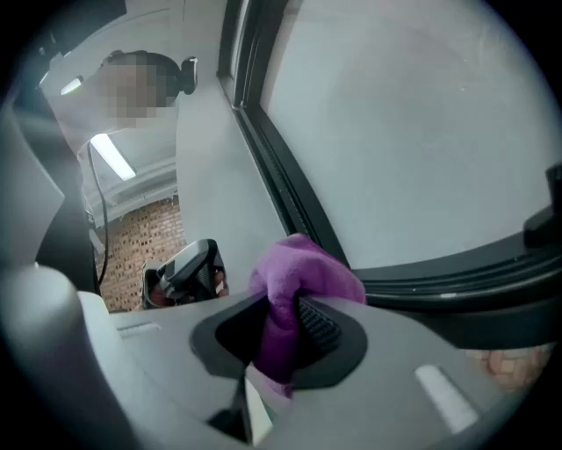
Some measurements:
Input: I'm trying to tell which is farther from the camera, the surface at (173, 266) or the surface at (251, 148).
Output: Looks like the surface at (251, 148).
Input: Depth of the cloth at (303, 276) from the viewer?
Output: 0.093 m or so.
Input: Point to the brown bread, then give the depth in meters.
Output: The camera can't see the brown bread from here.
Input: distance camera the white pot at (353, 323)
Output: I can't answer that: there isn't a white pot in the photo.
